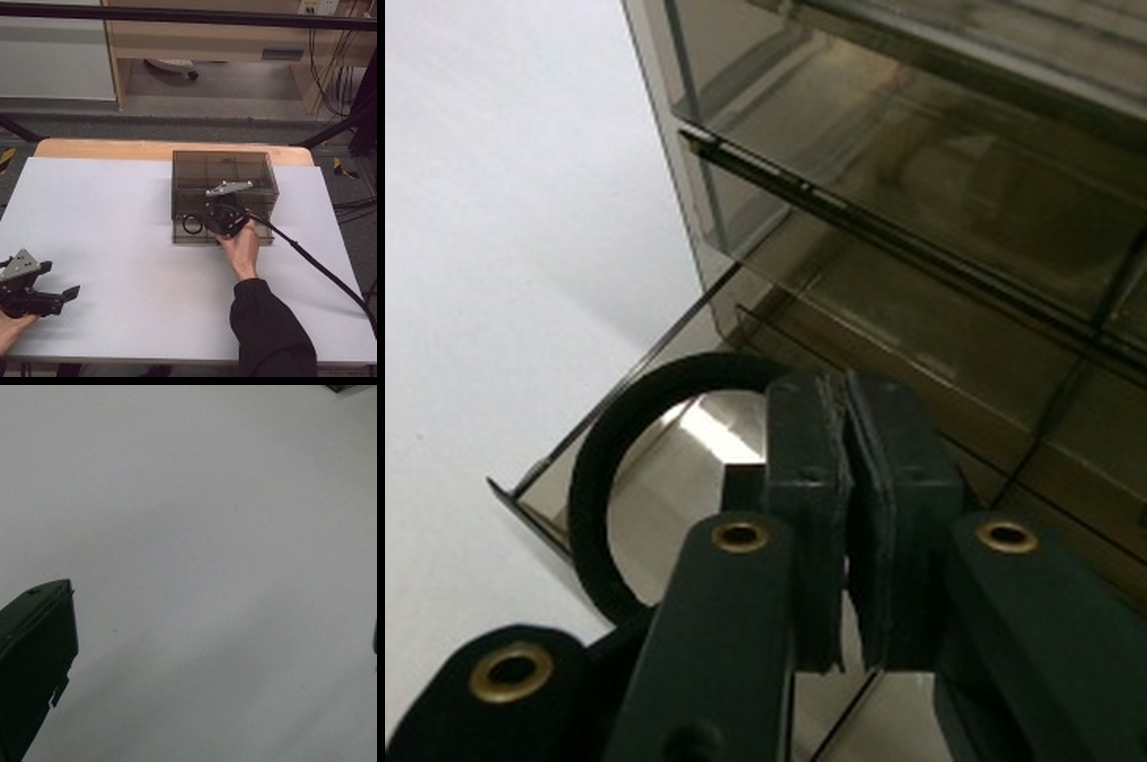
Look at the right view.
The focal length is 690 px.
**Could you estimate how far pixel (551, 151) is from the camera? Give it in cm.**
Roughly 23.3 centimetres.

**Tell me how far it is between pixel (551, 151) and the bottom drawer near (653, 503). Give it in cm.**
Roughly 13.6 centimetres.

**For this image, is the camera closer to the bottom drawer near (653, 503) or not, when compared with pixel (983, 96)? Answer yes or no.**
No.

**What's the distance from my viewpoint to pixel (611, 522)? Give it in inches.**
Roughly 6.3 inches.

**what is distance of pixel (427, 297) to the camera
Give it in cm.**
Roughly 20.5 centimetres.

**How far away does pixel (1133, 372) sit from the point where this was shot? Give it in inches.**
Roughly 3.6 inches.

